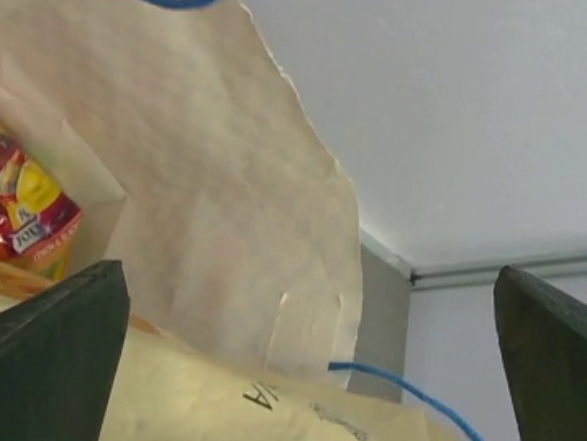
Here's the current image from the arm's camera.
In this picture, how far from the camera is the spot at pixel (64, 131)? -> 43.4 cm, roughly.
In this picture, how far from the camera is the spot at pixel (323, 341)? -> 34.7 cm, roughly.
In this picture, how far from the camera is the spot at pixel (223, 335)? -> 37.0 cm, roughly.
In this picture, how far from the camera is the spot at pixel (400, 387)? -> 90.3 cm, roughly.
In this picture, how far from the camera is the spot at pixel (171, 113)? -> 38.4 cm, roughly.
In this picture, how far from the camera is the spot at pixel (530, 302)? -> 12.2 cm, roughly.
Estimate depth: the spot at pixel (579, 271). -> Looks like 86.7 cm.
